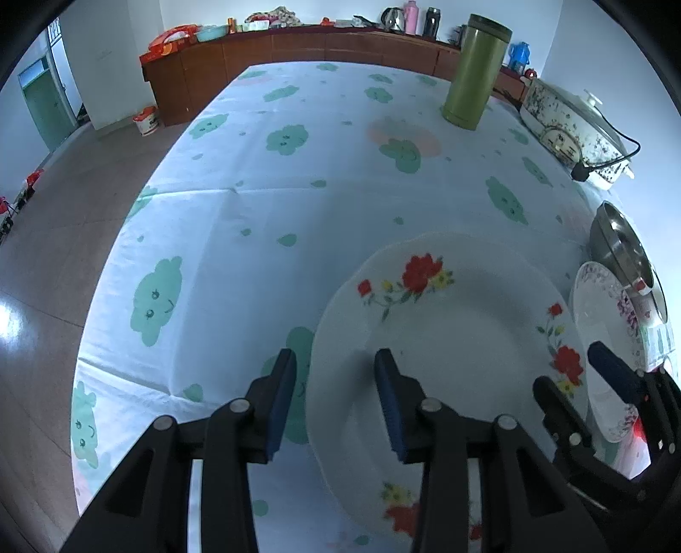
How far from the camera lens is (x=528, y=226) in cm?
20.5

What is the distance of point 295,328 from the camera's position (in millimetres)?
152

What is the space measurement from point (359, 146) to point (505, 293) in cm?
19.7

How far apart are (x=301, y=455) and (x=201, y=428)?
0.073 m

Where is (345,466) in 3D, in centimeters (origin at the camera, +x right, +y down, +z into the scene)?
(0.5, 7.4, 9.1)

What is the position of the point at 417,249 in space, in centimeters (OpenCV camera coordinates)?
(4.6, -2.3, 13.8)

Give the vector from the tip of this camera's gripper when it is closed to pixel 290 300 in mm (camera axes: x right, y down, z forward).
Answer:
(-27, -29, 29)

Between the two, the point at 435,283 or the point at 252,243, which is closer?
the point at 435,283

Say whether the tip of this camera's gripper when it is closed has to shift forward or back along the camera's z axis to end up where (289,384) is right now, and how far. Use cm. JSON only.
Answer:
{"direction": "back", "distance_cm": 2.9}

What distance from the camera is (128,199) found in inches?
51.10

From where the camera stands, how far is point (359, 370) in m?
0.117

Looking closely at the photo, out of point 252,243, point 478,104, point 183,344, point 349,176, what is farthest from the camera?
point 478,104

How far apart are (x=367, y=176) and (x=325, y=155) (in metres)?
0.049

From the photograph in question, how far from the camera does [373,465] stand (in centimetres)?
9.8

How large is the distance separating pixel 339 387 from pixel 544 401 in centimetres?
11.8

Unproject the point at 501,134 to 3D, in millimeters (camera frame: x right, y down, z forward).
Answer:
(276, -257, 302)

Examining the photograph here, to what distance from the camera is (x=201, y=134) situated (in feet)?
0.825

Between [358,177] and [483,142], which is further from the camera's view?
[483,142]

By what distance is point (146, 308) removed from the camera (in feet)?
0.500

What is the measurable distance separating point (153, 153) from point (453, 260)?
236.8cm

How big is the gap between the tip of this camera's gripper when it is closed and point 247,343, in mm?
53

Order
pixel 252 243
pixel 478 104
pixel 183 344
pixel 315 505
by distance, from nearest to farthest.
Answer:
pixel 315 505 < pixel 183 344 < pixel 252 243 < pixel 478 104

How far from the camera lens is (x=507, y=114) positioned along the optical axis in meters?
0.368

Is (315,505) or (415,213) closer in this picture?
(315,505)

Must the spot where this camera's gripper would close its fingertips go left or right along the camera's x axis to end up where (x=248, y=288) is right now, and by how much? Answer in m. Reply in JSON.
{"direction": "left", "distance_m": 0.054}

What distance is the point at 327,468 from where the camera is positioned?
0.287 ft

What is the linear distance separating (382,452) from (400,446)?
0.052m
